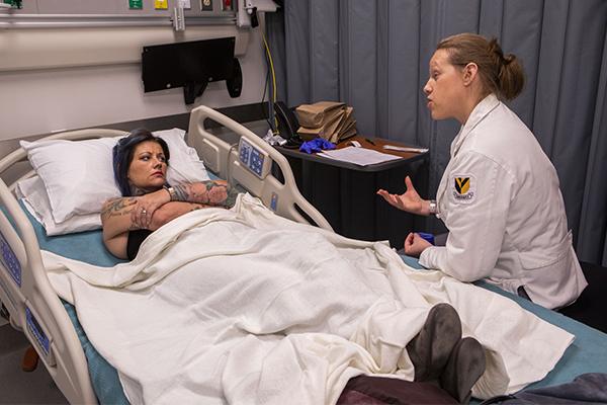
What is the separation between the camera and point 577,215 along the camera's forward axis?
2217mm

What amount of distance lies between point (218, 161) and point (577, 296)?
5.87 ft

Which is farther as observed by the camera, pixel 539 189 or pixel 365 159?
pixel 365 159

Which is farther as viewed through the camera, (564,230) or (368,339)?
(564,230)

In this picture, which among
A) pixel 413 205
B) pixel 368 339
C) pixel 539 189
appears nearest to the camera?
pixel 368 339

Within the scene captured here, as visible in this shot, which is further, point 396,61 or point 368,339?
point 396,61

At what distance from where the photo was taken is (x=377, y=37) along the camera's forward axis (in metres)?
2.78

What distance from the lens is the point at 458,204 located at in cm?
158

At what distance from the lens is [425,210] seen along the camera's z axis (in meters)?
2.02

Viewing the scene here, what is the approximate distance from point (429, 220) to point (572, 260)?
1.05 meters

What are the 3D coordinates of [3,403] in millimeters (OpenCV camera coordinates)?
(-1347, 902, 2129)

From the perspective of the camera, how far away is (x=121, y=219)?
2004mm

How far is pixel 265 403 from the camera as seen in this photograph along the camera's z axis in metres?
1.16

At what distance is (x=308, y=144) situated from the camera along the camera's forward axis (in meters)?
2.71

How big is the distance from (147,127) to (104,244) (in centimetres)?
101

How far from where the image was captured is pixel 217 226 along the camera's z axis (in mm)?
1868

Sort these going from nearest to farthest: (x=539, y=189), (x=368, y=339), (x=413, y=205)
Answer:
(x=368, y=339), (x=539, y=189), (x=413, y=205)

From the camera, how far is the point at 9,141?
239 cm

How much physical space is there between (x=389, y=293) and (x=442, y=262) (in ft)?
0.82

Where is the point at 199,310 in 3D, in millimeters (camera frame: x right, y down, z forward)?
(-345, 358, 1576)

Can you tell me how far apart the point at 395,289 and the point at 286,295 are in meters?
0.39

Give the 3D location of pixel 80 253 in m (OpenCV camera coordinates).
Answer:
(-0.97, 0.22, 2.06)

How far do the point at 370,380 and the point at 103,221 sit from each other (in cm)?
142
